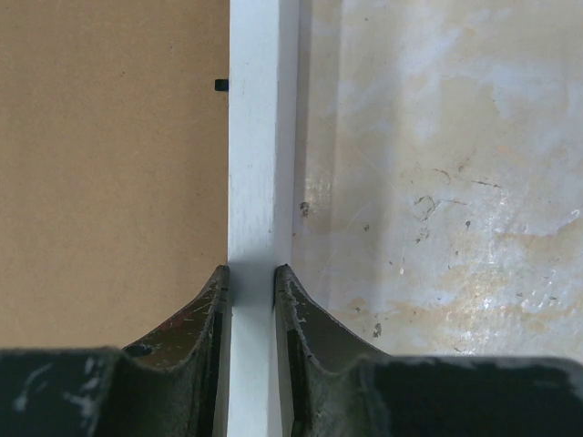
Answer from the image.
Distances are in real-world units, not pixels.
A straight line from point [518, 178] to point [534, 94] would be 2.8 cm long.
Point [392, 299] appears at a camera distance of 15.6 cm.
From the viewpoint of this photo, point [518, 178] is 14.0 cm away.
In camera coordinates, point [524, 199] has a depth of 14.0 cm.
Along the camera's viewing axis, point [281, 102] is 13.4 cm out.
